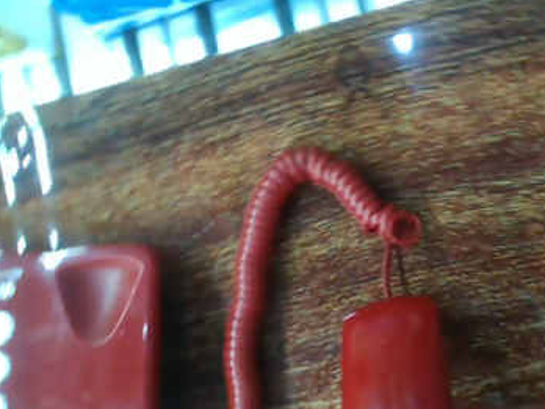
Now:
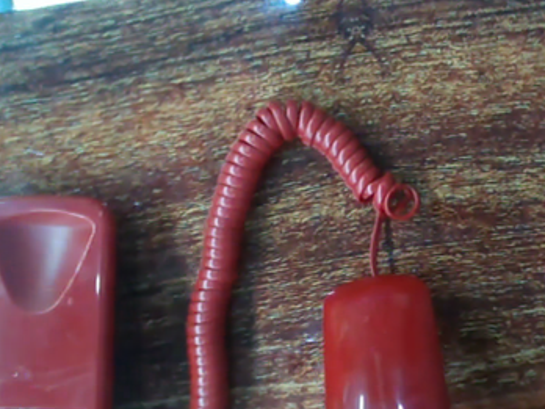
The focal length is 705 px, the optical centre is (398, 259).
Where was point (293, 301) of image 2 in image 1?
[317, 326]
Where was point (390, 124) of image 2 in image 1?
[392, 160]
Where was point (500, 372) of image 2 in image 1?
[511, 385]
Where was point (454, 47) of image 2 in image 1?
[445, 86]
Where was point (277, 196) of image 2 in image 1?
[298, 232]
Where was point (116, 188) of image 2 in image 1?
[162, 236]
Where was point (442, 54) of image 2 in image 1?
[434, 93]
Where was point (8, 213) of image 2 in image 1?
[72, 262]
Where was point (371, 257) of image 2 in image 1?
[385, 282]
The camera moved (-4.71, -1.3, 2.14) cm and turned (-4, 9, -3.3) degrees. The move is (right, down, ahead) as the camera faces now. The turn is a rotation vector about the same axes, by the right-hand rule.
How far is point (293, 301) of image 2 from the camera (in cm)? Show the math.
In image 1: (317, 326)
Lens distortion: small
Corrected for the turn = (317, 326) rotated by (4, -9, 3.3) degrees = (200, 270)
Shift in x = 200 - 293 = -93 px
Pixels from centre = 200 - 398 = -198 px
Depth = (focal length * move right - pixels from centre * move ahead) / shift = (705 * (-4.71) - (-198) * 2.14) / (-93) = (-3320.55 - (-423.72)) / (-93) = -2896.83 / (-93) = 31.1 cm
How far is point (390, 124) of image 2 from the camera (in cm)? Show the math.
In image 1: (392, 160)
Lens distortion: small
Corrected for the turn = (392, 160) rotated by (4, -9, 3.3) degrees = (287, 104)
Shift in x = 287 - 390 = -103 px
Pixels from centre = 287 - 398 = -111 px
Depth = (focal length * move right - pixels from centre * move ahead) / shift = (705 * (-4.71) - (-111) * 2.14) / (-103) = (-3320.55 - (-237.54)) / (-103) = -3083.01 / (-103) = 29.9 cm
